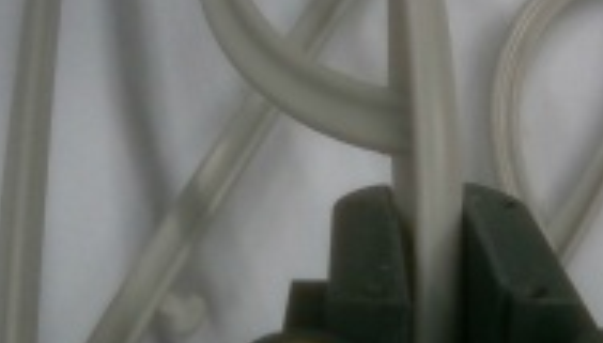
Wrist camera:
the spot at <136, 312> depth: 7 inches
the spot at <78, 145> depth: 8 inches
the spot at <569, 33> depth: 9 inches
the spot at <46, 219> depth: 7 inches
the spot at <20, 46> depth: 8 inches
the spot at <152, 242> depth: 7 inches
